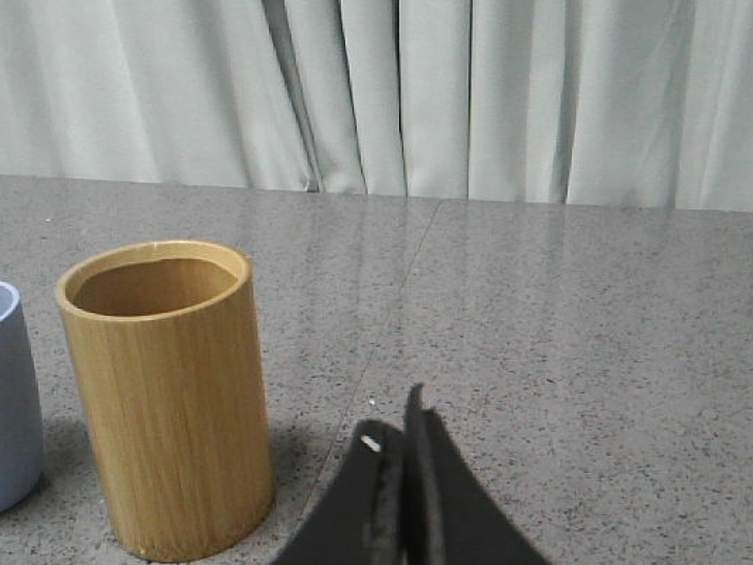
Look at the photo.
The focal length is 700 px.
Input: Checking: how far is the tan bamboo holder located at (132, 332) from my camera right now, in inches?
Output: 11 inches
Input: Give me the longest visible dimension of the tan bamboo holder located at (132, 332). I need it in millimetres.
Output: 151 millimetres
